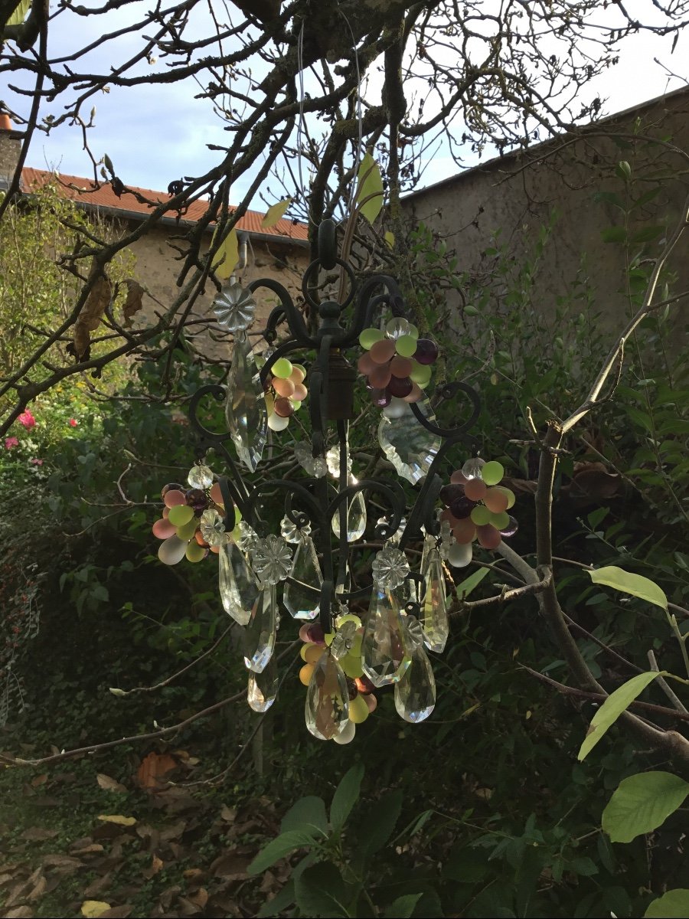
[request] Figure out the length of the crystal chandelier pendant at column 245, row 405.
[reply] Approx. 11.8 cm
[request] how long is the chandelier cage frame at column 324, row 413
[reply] Approx. 36.7 cm
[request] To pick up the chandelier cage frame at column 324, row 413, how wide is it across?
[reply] Approx. 25.7 cm
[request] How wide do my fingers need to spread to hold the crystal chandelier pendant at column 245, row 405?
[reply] Approx. 3.3 cm
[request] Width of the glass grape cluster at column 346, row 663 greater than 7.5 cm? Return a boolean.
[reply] False
